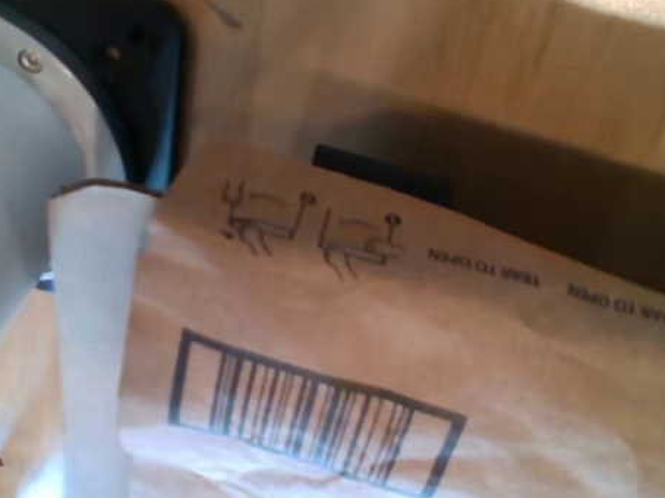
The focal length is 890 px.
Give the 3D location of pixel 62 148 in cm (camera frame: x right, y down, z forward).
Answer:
(-9.1, -3.4, 29.8)

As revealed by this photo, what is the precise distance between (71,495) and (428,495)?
167mm

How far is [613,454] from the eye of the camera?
0.731 feet

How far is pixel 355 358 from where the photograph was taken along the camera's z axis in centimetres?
22.1

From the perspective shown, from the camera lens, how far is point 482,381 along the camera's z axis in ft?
0.72

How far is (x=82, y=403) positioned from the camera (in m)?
0.30

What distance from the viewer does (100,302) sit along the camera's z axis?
0.25 metres

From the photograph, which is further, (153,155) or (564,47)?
(153,155)

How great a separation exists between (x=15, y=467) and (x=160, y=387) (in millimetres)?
283

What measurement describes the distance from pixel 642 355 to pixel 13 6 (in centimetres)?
21.5

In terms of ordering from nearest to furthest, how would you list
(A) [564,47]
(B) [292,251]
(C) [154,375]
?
(B) [292,251], (C) [154,375], (A) [564,47]

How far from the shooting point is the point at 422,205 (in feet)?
0.76

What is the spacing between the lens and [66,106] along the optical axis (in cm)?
29.8

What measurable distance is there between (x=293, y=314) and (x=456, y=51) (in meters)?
0.11

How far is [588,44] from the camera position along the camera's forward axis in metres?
0.26

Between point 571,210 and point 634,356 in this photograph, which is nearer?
point 634,356

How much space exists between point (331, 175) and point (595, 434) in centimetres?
9.0

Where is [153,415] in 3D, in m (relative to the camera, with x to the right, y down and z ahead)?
(-0.050, 0.046, 0.246)

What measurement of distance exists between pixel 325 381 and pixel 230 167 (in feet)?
0.19

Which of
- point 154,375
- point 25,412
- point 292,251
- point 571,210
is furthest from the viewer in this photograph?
point 25,412

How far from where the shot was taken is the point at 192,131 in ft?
1.03

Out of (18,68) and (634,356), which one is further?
(18,68)

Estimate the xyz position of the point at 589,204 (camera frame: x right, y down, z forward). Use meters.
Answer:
(0.084, -0.015, 0.298)
